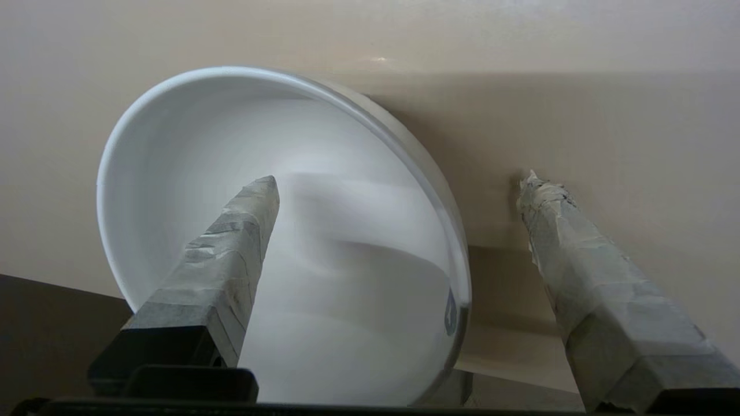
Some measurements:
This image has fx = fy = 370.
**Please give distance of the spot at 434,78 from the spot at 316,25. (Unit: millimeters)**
46 mm.

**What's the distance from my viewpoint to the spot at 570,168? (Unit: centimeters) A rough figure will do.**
13 cm.

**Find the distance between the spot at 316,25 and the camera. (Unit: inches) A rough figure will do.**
5 in.

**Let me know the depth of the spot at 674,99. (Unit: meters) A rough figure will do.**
0.11 m.

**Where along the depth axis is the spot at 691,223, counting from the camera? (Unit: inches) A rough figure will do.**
5 in.

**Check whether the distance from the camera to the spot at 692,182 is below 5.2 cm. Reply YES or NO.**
NO.

